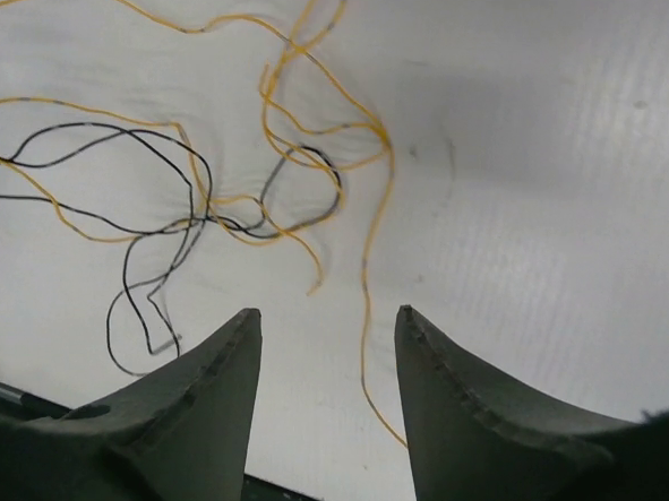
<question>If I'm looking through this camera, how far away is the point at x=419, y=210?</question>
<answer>about 0.222 m</answer>
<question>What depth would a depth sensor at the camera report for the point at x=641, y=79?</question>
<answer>about 0.177 m</answer>
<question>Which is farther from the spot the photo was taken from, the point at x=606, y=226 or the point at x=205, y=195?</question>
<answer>the point at x=205, y=195</answer>
